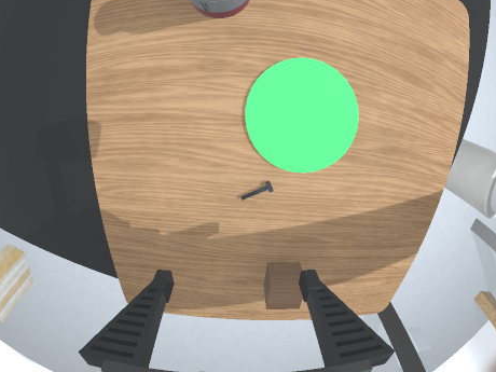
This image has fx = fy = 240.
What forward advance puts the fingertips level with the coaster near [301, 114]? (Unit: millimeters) Around 86 mm.
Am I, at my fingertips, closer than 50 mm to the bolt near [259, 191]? Nope.
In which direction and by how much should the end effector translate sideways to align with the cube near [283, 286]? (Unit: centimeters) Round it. 4 cm to the right.
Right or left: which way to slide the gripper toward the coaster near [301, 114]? Right.
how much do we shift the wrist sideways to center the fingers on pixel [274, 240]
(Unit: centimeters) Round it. 4 cm to the right.
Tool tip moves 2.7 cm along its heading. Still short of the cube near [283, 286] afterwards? Yep.
